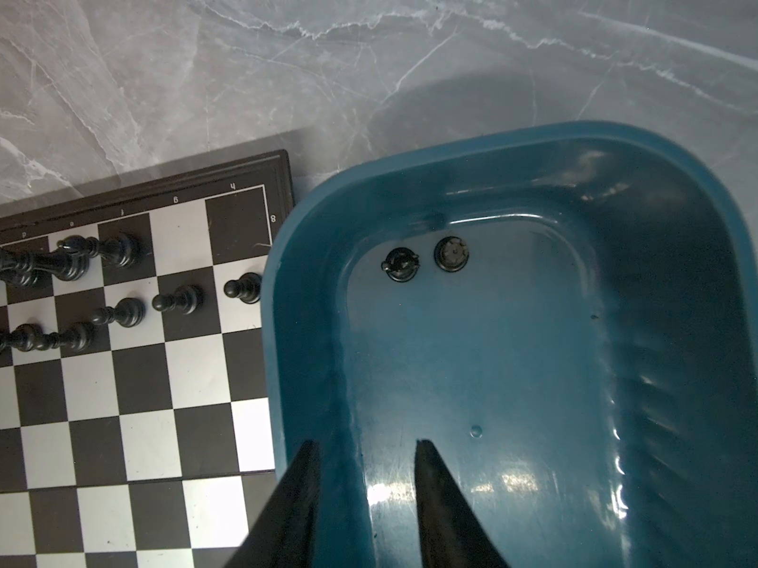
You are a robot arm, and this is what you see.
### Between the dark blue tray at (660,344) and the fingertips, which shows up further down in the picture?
the fingertips

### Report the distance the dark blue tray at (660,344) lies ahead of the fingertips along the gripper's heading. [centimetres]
about 4 cm

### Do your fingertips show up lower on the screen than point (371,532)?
no

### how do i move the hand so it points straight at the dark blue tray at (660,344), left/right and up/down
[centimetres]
right 12 cm, up 0 cm

